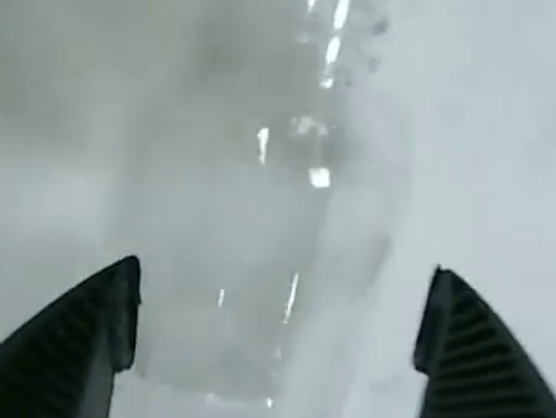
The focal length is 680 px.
**Question:** Give me the depth of the spot at (495, 215). Measure in inches.
**Answer:** It's roughly 5.9 inches from the lens.

**Question:** From where this photo was taken, how far away is the spot at (43, 287) in inches?
**Answer:** Depth: 6.3 inches.

**Question:** From the camera, how far is the spot at (218, 196) in inches?
**Answer:** Around 5.9 inches.

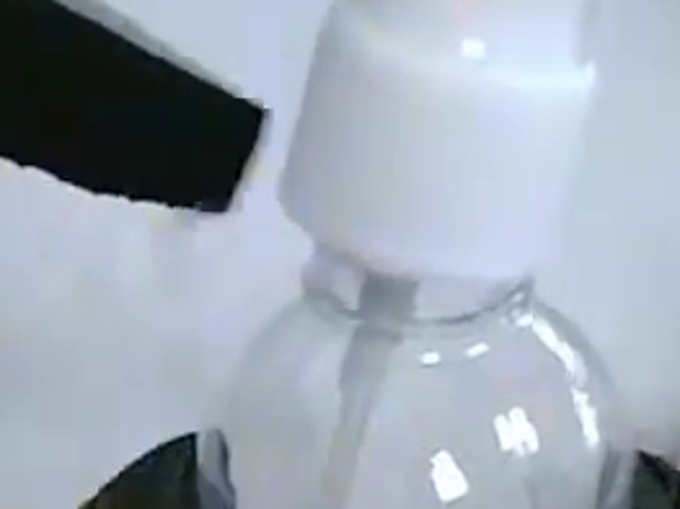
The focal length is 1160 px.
**Question:** Give me the depth of the spot at (495, 481). Measure in inches.
**Answer:** It's roughly 4.2 inches from the lens.

**Question:** From where this photo was taken, how far away is the spot at (58, 391) in inches?
**Answer:** Depth: 11.5 inches.

**Question:** From the camera, how far is the spot at (546, 104) in inches?
**Answer:** Around 3.5 inches.

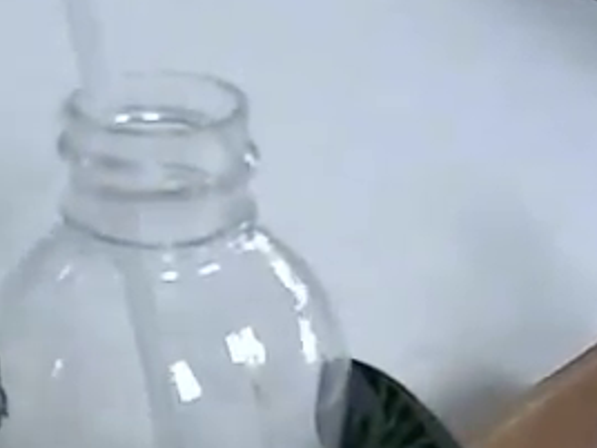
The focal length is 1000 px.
**Question:** Give me the depth of the spot at (431, 96). Measure in inches.
**Answer:** It's roughly 16.8 inches from the lens.

**Question:** From where this photo was taken, how far away is the spot at (475, 306) in inches?
**Answer:** Depth: 12.9 inches.

**Question:** From the camera, how far is the spot at (486, 212) in inches?
**Answer:** Around 14.6 inches.

